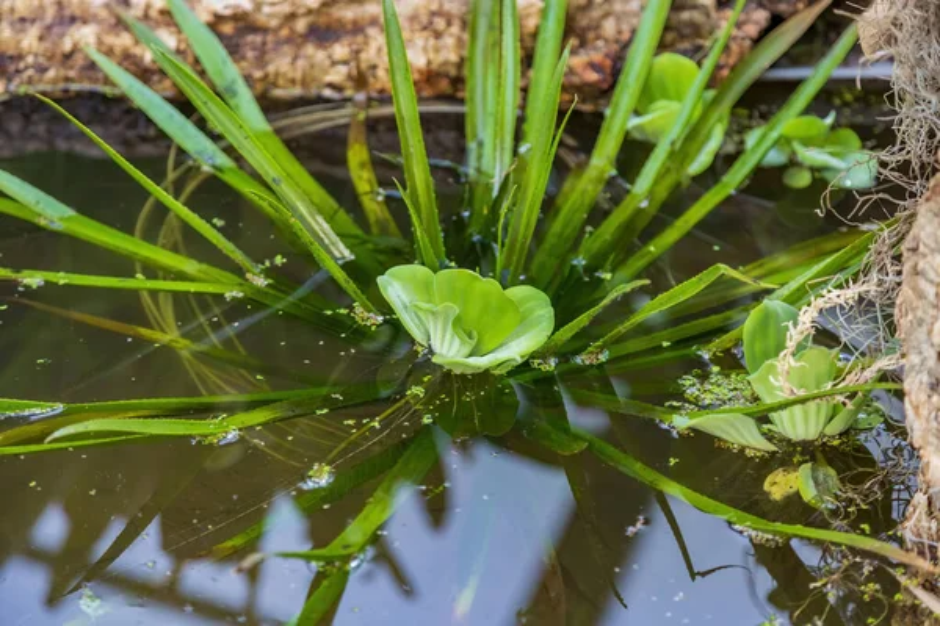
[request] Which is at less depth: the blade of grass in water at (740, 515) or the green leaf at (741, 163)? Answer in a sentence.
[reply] Looking at the blade of grass in water at (740, 515) and the green leaf at (741, 163), what sits nearer the lens is the blade of grass in water.
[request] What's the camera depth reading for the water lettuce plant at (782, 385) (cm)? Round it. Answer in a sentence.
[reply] The z-distance from the camera to the water lettuce plant at (782, 385) is 75 centimeters.
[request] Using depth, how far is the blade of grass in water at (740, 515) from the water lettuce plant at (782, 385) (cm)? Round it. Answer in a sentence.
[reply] The estimated distance from the water lettuce plant at (782, 385) to the blade of grass in water at (740, 515) is 7 centimeters.
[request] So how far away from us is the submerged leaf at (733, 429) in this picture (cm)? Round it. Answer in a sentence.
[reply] The picture puts the submerged leaf at (733, 429) at a depth of 79 centimeters.
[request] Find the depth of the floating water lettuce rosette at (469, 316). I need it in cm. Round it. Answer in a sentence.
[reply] The camera sees the floating water lettuce rosette at (469, 316) at a depth of 82 centimeters.
